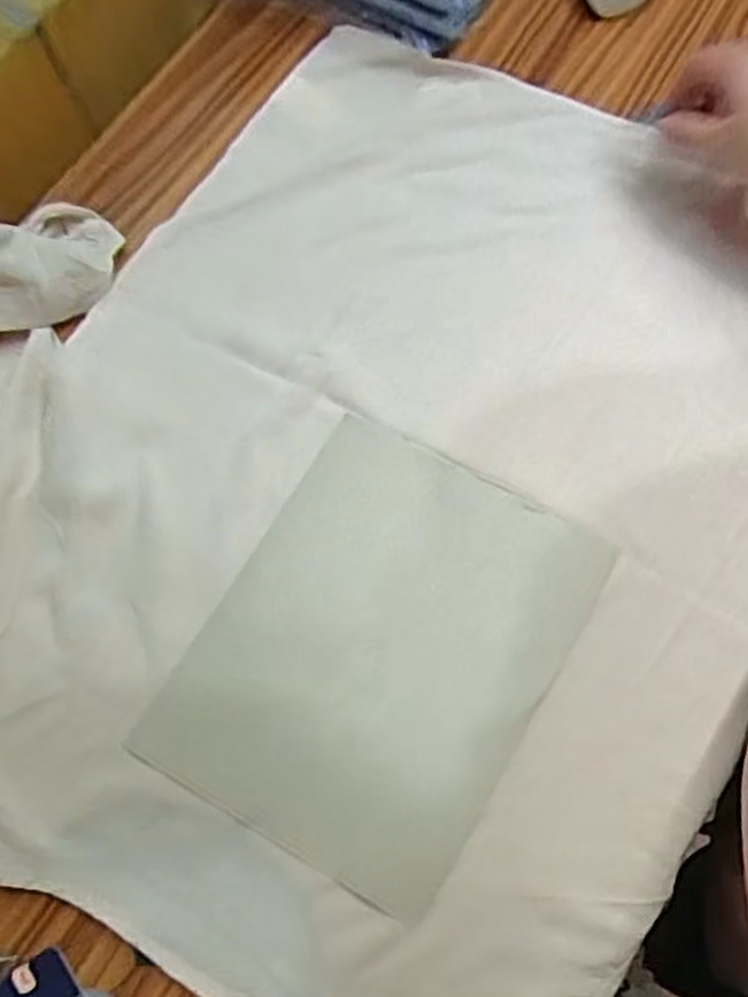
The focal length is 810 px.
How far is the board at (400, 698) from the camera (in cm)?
48.8
